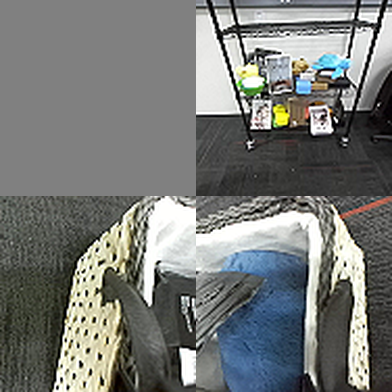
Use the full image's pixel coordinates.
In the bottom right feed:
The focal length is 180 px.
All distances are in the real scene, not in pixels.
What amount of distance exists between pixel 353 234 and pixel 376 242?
0.123 ft

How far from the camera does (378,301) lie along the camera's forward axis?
270 mm

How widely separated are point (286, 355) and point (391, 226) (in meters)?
0.232

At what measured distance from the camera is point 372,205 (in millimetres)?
282

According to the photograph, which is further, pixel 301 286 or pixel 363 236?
pixel 363 236

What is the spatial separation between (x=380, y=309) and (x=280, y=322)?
0.157 metres

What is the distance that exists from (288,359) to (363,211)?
24.6 cm

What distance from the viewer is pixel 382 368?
26.1 cm

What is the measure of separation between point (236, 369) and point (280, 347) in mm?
66

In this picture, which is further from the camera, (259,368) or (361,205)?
(361,205)

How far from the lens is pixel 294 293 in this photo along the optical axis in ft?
0.658

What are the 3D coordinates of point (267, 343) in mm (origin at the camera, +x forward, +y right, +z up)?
(194, -28, -53)

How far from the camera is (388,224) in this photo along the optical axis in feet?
0.886

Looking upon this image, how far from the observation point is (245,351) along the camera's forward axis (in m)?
0.201

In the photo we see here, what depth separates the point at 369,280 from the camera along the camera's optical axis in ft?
0.907

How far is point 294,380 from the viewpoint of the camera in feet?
0.620

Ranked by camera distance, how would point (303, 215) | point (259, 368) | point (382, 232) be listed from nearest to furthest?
point (303, 215), point (259, 368), point (382, 232)

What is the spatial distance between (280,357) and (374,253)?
0.203 m

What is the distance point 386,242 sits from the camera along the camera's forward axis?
0.885 ft

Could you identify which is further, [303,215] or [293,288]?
[293,288]

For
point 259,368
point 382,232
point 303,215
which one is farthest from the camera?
point 382,232

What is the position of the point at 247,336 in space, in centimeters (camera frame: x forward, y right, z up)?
(19.9, -5.2, -4.7)

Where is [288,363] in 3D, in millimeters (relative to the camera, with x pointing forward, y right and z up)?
(191, -6, -74)
